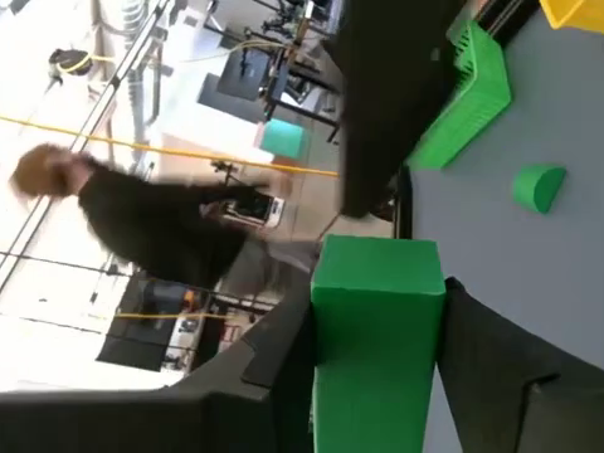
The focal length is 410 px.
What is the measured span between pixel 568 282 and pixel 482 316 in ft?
0.786

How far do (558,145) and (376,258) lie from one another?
0.288 m

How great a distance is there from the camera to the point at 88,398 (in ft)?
0.121

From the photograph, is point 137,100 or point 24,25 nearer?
point 24,25

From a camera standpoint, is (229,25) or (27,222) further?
(229,25)

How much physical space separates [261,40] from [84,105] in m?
1.866

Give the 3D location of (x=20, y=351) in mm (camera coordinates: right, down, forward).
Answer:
(-1927, 864, 2982)

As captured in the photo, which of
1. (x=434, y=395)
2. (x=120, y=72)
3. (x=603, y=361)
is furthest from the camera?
(x=120, y=72)

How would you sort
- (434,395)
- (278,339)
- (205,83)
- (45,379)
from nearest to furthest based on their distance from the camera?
(278,339) < (434,395) < (45,379) < (205,83)

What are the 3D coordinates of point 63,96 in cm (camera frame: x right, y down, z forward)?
(-191.4, -105.3, 348.7)

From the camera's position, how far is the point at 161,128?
13.444ft

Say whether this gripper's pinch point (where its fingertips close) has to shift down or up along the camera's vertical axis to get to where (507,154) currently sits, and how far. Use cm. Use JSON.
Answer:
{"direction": "up", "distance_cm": 8.9}

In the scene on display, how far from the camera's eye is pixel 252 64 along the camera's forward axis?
4352 millimetres

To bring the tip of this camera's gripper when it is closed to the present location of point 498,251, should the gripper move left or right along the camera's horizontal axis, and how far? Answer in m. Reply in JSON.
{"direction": "right", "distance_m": 0.152}

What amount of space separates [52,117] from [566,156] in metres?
3.923

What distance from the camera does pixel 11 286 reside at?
3.059 meters

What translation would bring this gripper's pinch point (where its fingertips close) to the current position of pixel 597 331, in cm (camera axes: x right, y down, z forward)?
(16.1, 4.5, 12.4)

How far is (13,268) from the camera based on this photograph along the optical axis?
3.057m

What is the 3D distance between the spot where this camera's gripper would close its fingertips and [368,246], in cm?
1.5

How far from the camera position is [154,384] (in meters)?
3.160

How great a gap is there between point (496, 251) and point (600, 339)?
0.126 metres

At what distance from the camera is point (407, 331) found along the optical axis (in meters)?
0.091

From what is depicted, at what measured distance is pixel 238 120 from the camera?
14.025ft

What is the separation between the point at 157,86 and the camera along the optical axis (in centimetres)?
415.5

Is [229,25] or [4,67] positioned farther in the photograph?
[229,25]

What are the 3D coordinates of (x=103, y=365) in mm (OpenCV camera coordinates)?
(-1405, 994, 3035)

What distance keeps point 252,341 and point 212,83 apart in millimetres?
4566
